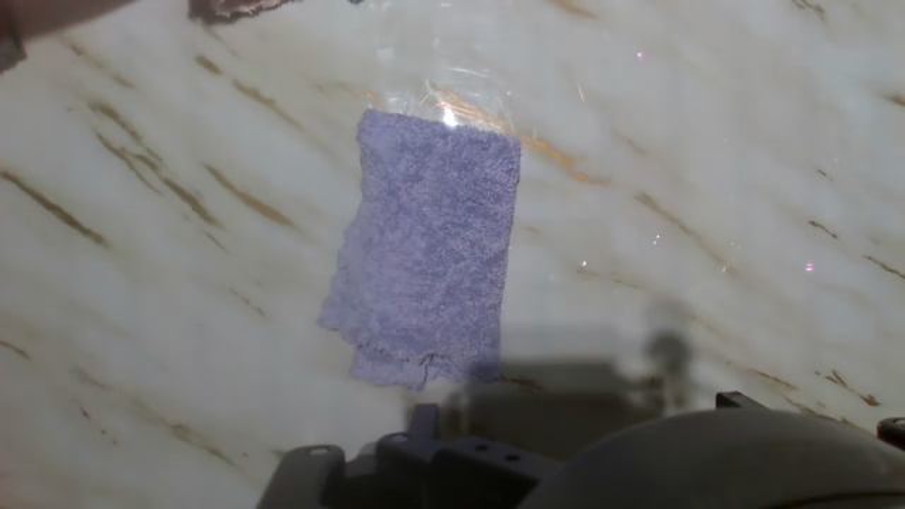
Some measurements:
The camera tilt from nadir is 2°.
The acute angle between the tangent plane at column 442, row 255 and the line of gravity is 82°.
